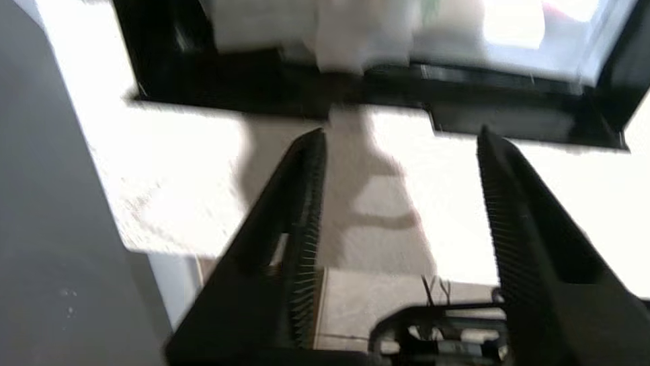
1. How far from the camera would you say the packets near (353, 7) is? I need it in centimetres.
17.7 centimetres.
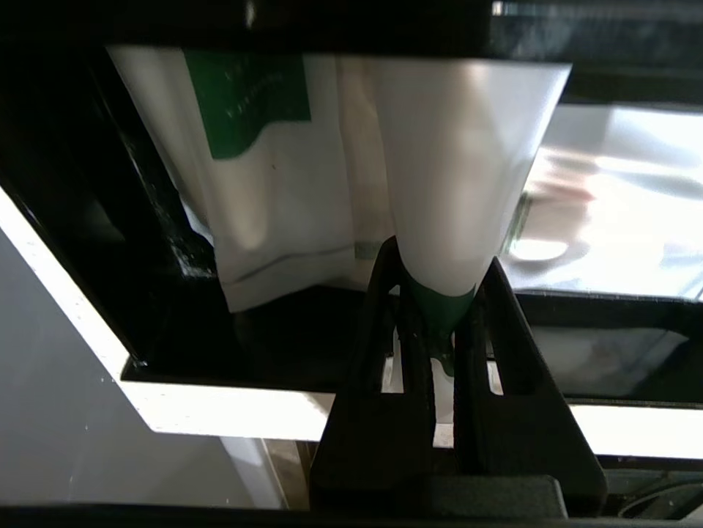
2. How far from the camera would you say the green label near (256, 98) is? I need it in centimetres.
10.5 centimetres.
